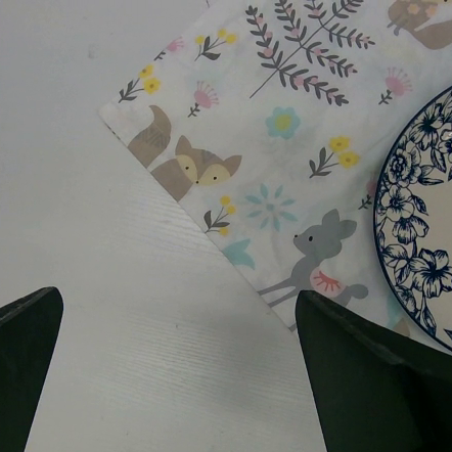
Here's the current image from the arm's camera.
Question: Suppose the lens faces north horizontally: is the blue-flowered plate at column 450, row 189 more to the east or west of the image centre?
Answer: east

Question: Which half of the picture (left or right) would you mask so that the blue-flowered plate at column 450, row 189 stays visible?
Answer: left

